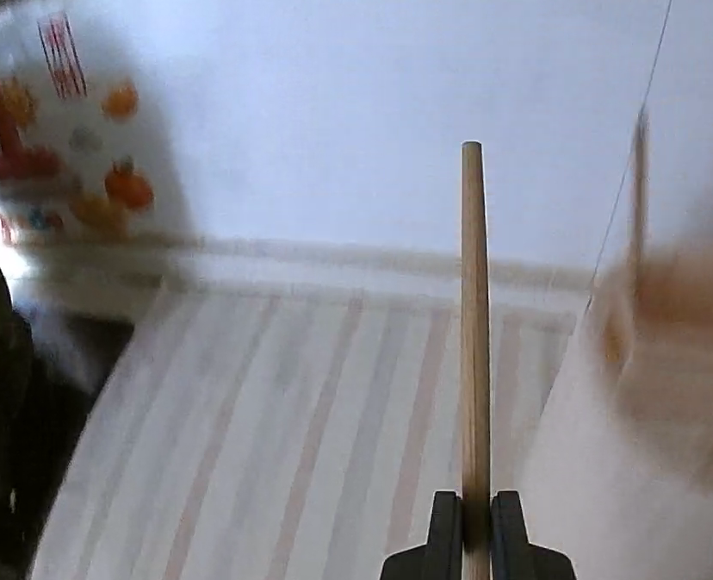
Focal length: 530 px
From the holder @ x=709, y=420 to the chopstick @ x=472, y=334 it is 11.5 cm.
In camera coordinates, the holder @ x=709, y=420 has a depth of 15.8 cm.
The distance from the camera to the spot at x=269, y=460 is 38.7 cm.
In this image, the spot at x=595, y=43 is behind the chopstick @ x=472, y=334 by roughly 16.3 cm.
